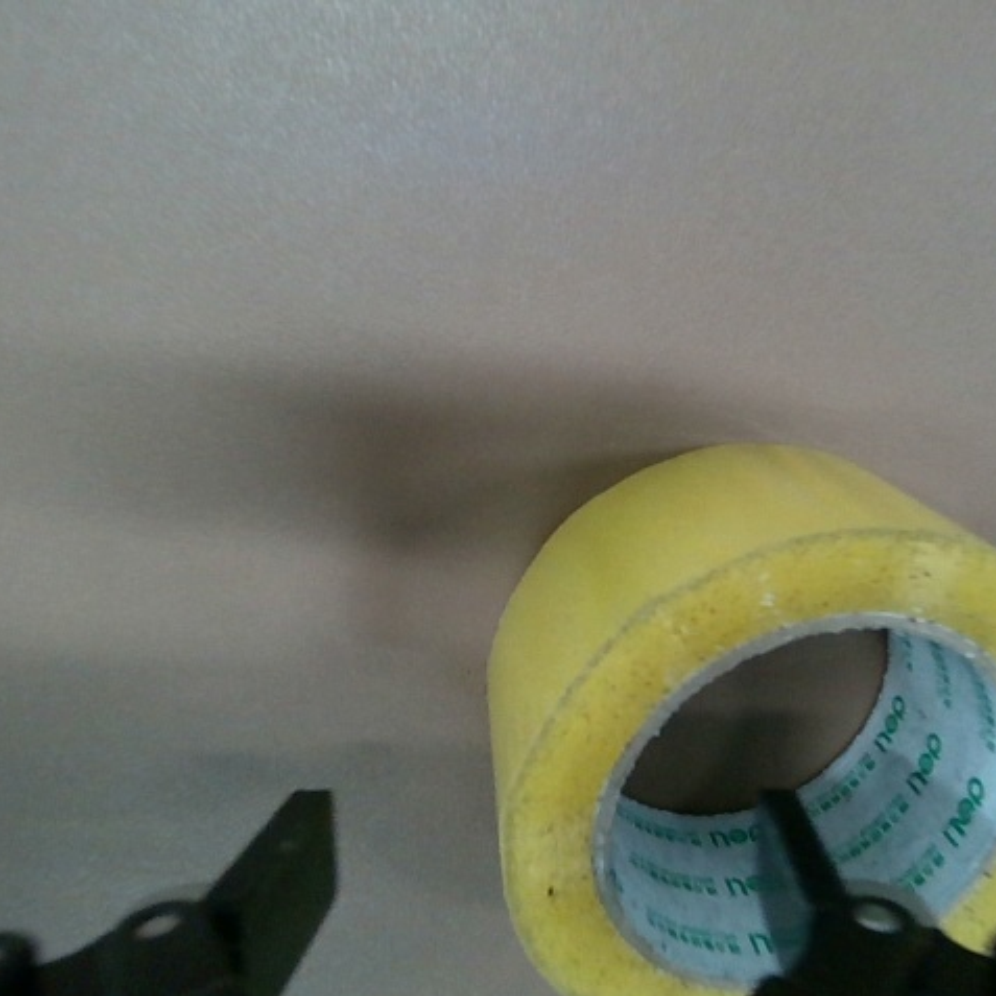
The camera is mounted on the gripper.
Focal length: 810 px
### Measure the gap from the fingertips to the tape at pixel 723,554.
My estimate: 77 millimeters.

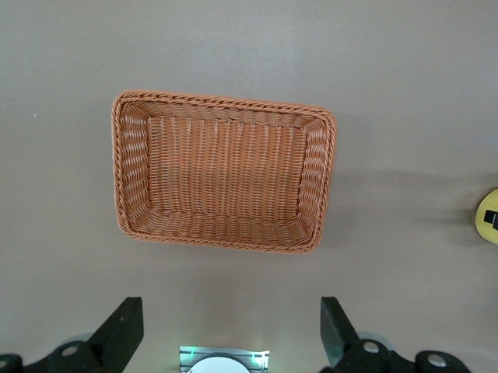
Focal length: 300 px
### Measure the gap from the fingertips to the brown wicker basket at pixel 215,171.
My estimate: 393 millimeters.

